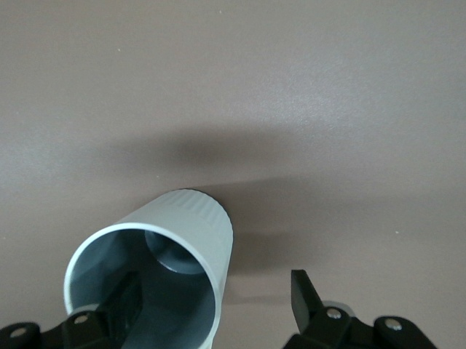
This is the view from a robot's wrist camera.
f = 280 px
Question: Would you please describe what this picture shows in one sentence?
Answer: A pale, cup-like container lies on its side with its open end toward the camera, and one of the two black gripper fingers reaches into its opening.

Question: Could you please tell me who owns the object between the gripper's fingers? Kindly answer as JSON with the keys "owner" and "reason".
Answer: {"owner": null, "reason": "I'm sorry, but the photo doesn't show who owns it, so I can't tell."}

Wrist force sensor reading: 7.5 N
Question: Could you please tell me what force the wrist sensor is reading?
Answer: The wrist force sensor is reading 7.5 N.

Question: how much further forward from the gripper tips to the cup @ x=191, y=215
Answer: Estimated 1.7 cm.

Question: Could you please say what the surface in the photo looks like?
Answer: It is a plain, smooth, greyish-beige surface with a slight sheen.

Question: Would you need to slide right to line up with the cup @ x=191, y=215? (yes/no)
Answer: no

